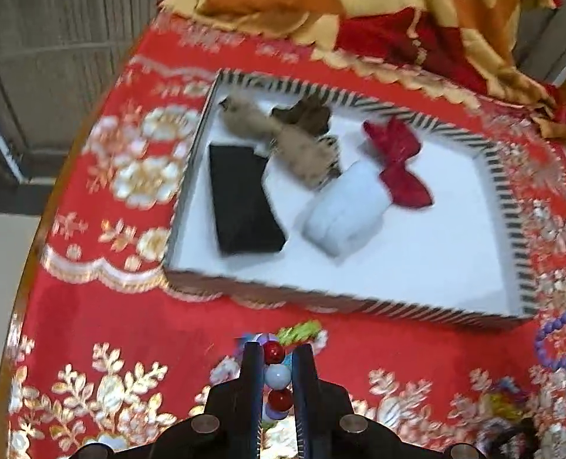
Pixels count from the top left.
In terms of depth, which comes first from the camera: point (x=26, y=246) or point (x=464, y=126)? Format: JSON
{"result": "point (x=464, y=126)"}
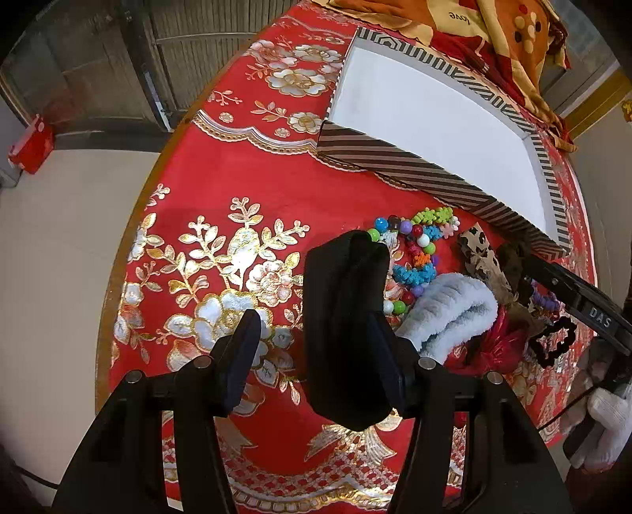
In terms of depth, which comes first from the camera: point (x=284, y=287) or point (x=305, y=299)? Format: JSON
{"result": "point (x=305, y=299)"}
